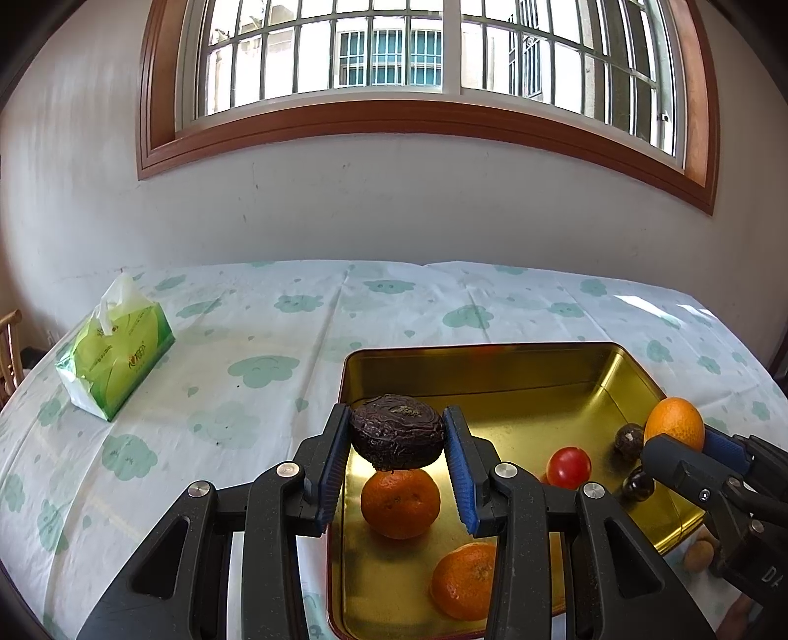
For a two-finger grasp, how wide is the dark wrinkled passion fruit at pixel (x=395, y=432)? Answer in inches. 1.3
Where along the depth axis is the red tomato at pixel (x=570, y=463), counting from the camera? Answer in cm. 15.0
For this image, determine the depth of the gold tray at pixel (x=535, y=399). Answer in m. 0.230
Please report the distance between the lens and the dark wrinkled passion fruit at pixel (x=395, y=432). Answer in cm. 10.2
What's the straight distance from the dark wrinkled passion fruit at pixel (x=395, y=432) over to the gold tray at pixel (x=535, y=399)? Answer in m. 0.174
